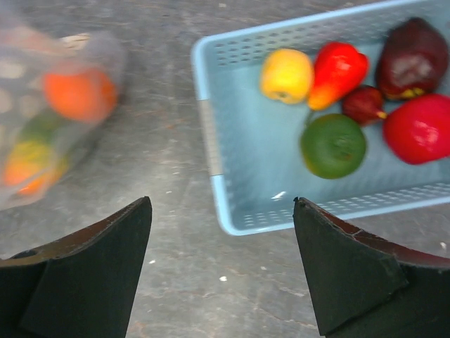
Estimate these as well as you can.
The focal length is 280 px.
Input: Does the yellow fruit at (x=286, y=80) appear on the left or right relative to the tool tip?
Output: Right.
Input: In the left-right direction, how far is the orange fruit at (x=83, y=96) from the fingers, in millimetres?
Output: 164 mm to the left.
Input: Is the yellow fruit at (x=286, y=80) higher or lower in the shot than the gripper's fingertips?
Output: Higher.
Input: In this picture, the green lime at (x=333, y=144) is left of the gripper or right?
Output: Right.
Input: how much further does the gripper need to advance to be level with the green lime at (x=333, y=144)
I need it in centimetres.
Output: 13.1 cm.
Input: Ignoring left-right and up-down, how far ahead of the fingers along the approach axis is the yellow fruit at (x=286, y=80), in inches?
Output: 7.4 in.
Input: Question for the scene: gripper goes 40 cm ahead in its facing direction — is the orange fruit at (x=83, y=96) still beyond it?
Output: No.
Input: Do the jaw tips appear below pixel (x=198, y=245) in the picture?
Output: No.
